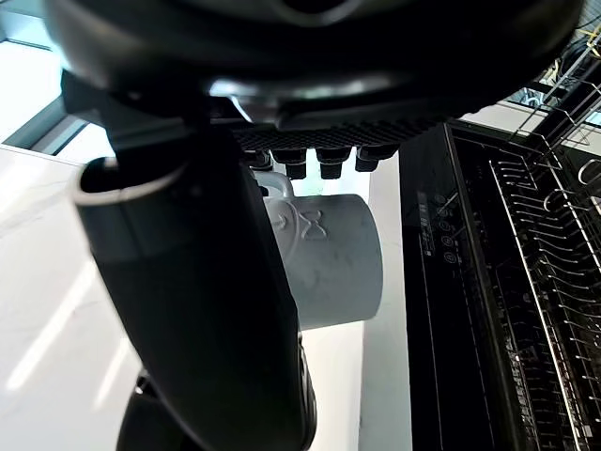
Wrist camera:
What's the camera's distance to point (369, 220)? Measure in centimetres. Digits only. 14.0
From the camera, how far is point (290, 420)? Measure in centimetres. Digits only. 7.2
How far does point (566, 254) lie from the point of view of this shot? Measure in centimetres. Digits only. 44.2
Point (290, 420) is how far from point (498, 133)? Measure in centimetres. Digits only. 73.4
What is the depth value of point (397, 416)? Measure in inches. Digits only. 8.8
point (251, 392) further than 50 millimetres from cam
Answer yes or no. Yes
